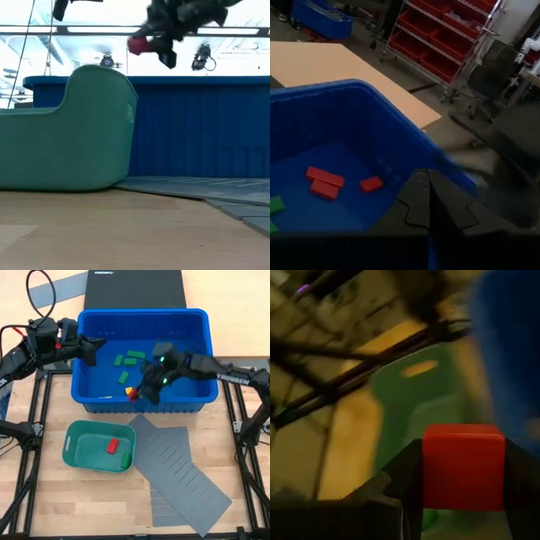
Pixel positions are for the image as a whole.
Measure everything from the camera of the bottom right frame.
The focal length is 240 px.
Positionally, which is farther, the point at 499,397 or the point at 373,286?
the point at 373,286

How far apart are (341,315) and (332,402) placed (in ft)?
7.624

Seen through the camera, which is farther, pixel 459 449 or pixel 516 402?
pixel 516 402

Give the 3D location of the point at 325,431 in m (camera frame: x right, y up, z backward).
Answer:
(-0.211, -0.073, -0.696)

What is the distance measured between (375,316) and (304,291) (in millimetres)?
1773

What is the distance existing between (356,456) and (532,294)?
0.463 m

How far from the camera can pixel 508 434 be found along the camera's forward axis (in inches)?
6.25

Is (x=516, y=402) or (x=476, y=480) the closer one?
(x=476, y=480)

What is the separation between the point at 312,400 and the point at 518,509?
785 millimetres

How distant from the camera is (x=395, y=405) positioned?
1.565 ft

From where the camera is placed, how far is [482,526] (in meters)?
0.325

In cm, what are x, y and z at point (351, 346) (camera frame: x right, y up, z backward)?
(-52.2, 58.6, -252.0)

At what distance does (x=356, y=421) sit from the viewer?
629mm

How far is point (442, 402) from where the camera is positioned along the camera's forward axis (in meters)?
0.462

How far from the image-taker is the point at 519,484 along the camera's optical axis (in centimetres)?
7.1

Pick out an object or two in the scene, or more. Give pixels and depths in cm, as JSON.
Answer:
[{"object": "red block", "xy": [463, 466], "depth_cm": 8.6}]

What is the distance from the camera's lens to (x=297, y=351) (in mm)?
596

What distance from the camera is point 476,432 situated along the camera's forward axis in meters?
0.089
